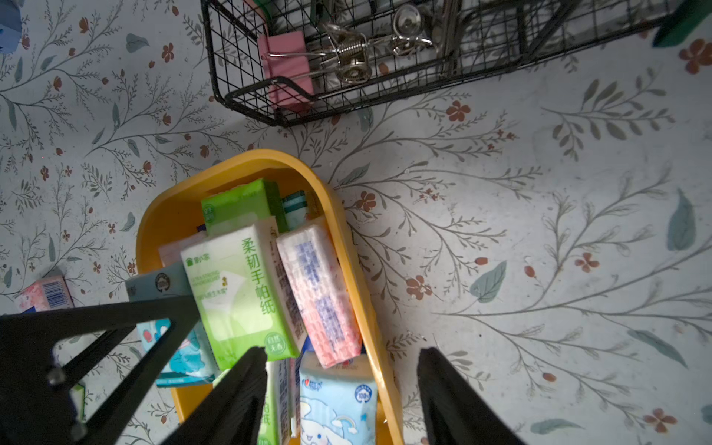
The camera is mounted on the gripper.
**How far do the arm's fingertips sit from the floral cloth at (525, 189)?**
0.167 m

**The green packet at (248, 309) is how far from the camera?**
0.143 m

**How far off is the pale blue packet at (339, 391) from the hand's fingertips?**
0.085 m

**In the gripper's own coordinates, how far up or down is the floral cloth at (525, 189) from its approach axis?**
0.026 m up

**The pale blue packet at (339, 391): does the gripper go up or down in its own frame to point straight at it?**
Down

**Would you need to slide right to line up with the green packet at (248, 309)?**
No

